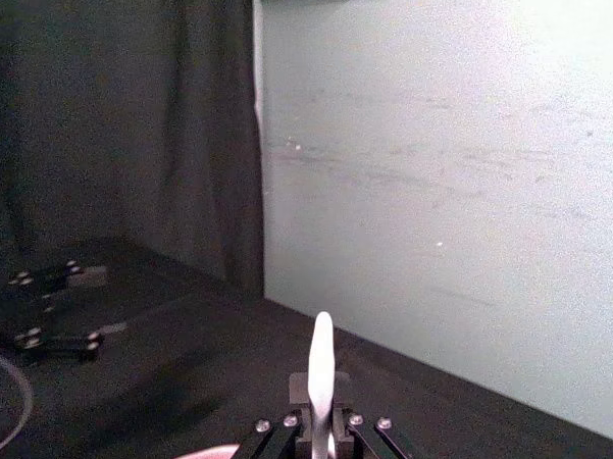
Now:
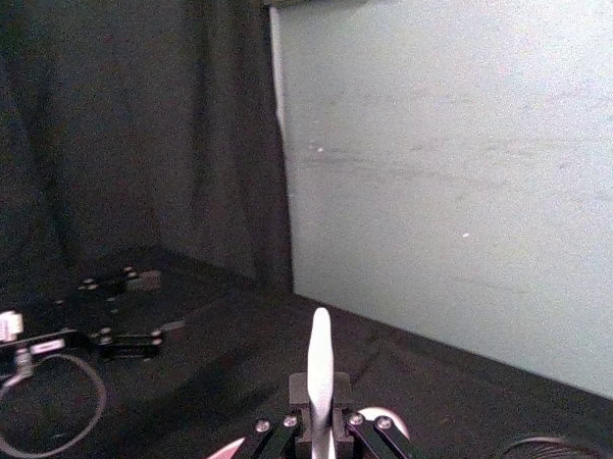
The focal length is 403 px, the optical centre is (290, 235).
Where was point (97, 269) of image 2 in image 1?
[52, 259]
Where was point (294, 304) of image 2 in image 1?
[260, 308]
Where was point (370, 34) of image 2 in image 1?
[354, 30]
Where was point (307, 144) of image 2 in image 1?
[285, 140]
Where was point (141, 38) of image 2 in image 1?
[112, 15]
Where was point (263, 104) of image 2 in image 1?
[241, 96]
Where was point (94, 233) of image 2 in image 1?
[52, 220]
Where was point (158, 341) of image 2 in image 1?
[95, 344]
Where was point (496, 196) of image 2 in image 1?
[472, 206]
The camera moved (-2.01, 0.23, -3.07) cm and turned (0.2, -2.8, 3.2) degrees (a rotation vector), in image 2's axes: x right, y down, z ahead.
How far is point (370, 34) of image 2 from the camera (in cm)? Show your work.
In image 1: (354, 30)
Lens distortion: small
With the camera's turn undone = (354, 30) rotated by (-0.2, 2.8, -3.2) degrees = (363, 26)
Disparity in y = 26 - 34 = -8 px, too small to triangulate
Estimated depth ≈ 74.3 cm
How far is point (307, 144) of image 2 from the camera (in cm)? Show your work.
In image 1: (285, 140)
Lens distortion: small
With the camera's turn undone = (285, 140) rotated by (-0.2, 2.8, -3.2) degrees = (299, 141)
Disparity in x = 299 - 307 = -8 px, too small to triangulate
Estimated depth ≈ 90.5 cm
